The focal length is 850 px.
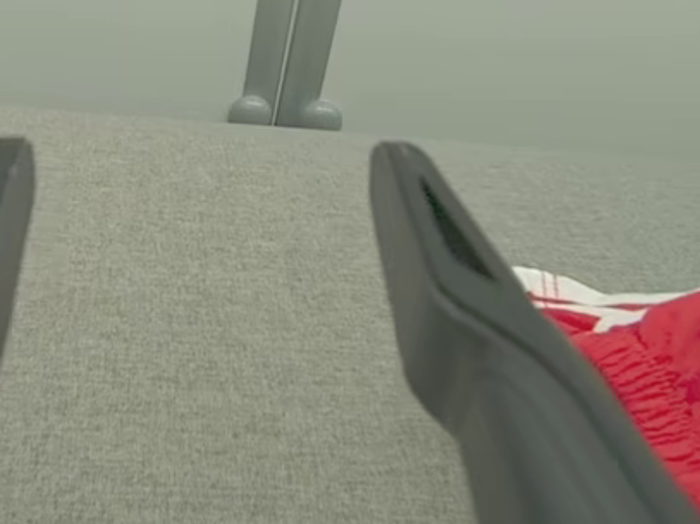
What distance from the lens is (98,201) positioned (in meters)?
0.351

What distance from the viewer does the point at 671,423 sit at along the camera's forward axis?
0.870ft

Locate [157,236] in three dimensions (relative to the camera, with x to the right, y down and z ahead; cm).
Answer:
(-7.8, -1.0, 33.9)

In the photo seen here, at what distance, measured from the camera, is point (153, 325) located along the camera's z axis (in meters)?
0.297

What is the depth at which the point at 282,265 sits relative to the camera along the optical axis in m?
0.342

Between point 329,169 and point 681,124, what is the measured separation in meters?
0.552

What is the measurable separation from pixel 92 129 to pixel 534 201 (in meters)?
0.222

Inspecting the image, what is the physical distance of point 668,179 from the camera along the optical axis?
501 millimetres

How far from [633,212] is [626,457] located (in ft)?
1.299

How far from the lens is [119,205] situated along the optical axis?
352 millimetres

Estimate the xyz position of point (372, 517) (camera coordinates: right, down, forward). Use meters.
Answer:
(0.005, 0.072, 0.260)

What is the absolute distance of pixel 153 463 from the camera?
25.3cm

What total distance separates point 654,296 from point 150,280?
0.651 feet

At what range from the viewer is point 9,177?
91mm

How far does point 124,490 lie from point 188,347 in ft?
0.198

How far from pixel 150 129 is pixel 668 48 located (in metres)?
0.560

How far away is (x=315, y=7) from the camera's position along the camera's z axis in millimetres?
720

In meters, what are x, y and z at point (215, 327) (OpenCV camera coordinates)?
(-0.048, 0.023, 0.304)
